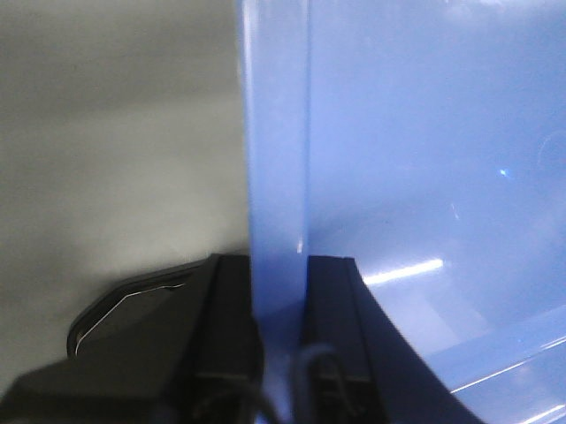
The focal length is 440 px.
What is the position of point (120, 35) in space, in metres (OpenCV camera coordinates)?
(-0.325, -0.336, 0.938)

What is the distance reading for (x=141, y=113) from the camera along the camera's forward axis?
973mm

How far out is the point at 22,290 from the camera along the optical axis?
0.975m

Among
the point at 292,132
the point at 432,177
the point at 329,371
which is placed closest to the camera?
the point at 329,371

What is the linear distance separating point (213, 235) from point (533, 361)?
0.898 meters

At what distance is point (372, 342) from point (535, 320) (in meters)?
0.186

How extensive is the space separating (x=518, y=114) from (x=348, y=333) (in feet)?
0.466

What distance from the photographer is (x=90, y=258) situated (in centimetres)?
98.1

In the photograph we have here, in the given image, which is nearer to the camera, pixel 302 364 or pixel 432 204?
pixel 302 364

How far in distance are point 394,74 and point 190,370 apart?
12.1cm

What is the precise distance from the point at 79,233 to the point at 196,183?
285 millimetres

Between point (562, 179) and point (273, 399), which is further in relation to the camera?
point (562, 179)

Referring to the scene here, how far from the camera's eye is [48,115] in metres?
0.946

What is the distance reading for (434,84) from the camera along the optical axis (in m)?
0.159

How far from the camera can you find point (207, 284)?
0.095m

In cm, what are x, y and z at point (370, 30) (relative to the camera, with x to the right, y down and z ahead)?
(3.3, -5.4, 14.6)

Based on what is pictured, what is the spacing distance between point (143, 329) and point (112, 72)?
97.0cm

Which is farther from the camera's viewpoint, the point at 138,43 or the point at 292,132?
the point at 138,43

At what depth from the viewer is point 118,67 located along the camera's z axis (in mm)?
948

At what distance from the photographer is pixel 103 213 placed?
38.88 inches

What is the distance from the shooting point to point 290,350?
0.318 ft

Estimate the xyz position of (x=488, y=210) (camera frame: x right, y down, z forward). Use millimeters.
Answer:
(95, 8, 192)

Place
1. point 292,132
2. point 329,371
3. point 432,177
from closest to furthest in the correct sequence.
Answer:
point 329,371 → point 292,132 → point 432,177
